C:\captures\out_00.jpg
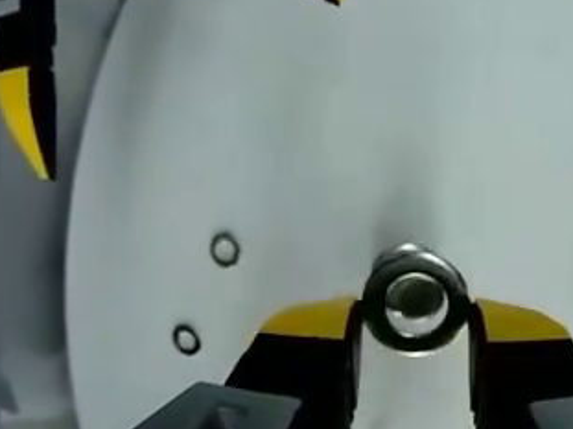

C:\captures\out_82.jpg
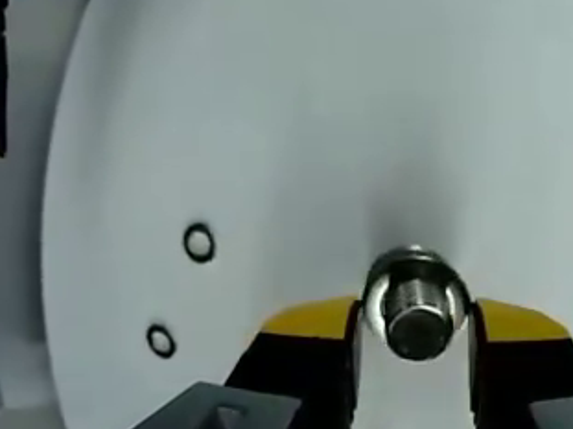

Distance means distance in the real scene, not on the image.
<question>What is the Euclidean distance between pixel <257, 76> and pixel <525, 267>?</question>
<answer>Measured point to point, pixel <257, 76> and pixel <525, 267> are 15.1 cm apart.</answer>
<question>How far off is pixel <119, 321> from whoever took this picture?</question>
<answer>The z-distance from the camera to pixel <119, 321> is 20.6 cm.</answer>
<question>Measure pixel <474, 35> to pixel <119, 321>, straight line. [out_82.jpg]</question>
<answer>The real-world distance between pixel <474, 35> and pixel <119, 321> is approximately 23.9 cm.</answer>
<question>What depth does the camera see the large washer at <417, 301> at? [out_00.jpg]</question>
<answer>From the lens, the large washer at <417, 301> is about 13.0 cm away.</answer>
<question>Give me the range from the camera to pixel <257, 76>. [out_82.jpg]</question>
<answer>Pixel <257, 76> appears at a camera distance of 17.7 cm.</answer>
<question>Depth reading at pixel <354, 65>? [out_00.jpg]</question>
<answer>From the lens, pixel <354, 65> is about 20.7 cm away.</answer>
